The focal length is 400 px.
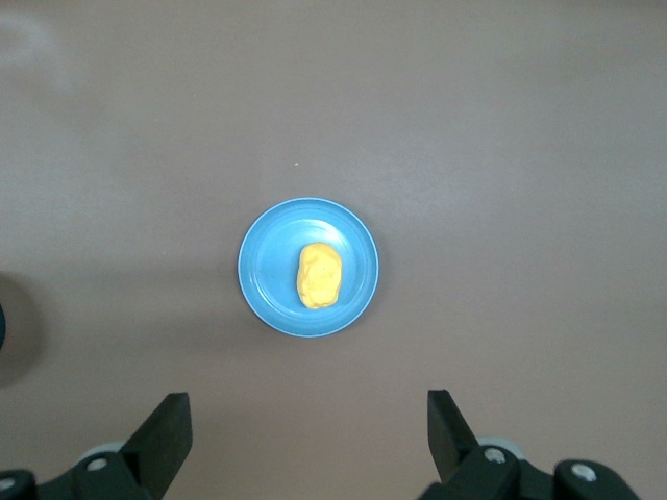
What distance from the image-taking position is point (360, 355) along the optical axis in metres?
0.60

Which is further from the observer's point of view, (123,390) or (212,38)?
(123,390)

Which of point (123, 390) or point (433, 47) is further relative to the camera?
point (123, 390)

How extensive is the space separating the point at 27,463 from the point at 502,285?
77.3 cm

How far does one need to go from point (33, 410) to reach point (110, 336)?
169 mm

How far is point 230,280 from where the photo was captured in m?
0.59

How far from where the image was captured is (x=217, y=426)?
2.008 ft

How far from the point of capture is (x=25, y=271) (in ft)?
1.94

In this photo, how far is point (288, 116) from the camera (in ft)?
1.89

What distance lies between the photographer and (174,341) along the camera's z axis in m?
0.60

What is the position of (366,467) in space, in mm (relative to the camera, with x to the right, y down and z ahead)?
(46, 332, 617)

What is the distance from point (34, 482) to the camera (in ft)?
0.33

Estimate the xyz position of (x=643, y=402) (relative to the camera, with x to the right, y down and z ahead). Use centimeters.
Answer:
(46.8, 23.0, 60.9)

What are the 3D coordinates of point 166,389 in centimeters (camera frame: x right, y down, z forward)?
(-25.8, 20.9, 60.8)

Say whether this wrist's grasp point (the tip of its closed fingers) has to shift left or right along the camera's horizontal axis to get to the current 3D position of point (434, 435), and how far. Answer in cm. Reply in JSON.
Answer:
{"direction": "right", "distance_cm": 4.5}

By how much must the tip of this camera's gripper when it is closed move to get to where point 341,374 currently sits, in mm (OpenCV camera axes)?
(19, 125, 443)

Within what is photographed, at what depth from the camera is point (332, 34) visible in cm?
56.7

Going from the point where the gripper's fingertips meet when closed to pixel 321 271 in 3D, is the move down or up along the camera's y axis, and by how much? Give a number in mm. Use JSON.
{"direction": "up", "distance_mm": 33}

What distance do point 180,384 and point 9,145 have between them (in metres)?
0.43

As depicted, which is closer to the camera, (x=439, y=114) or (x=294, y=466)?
(x=439, y=114)

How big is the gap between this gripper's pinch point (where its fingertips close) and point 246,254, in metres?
0.43

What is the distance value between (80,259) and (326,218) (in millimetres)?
369

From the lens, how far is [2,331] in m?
0.60

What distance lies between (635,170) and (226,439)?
2.387 feet
